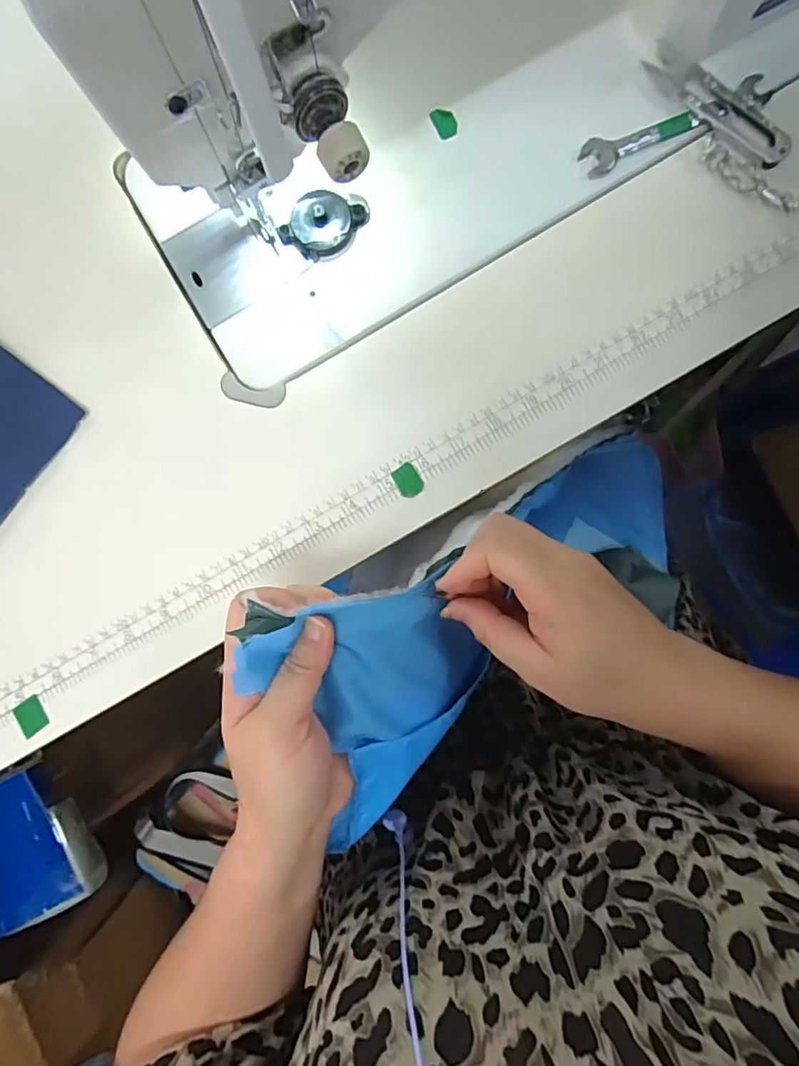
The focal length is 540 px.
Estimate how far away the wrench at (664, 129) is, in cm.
33.4
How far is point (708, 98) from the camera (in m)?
0.33
